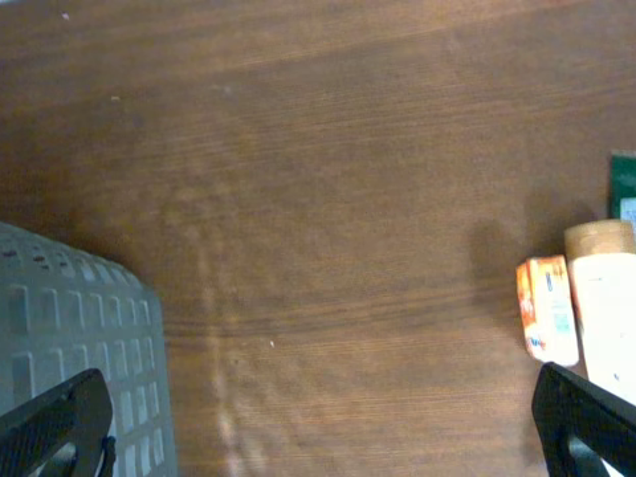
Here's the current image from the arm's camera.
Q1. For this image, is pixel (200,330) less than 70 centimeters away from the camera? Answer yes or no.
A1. yes

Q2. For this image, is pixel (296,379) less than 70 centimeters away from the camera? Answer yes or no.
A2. yes

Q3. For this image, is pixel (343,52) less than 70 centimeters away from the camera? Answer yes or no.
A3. yes

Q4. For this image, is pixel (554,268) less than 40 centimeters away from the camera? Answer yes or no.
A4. yes

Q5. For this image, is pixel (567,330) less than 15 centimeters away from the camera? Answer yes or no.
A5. no

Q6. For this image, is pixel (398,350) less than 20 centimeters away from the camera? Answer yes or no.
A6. no

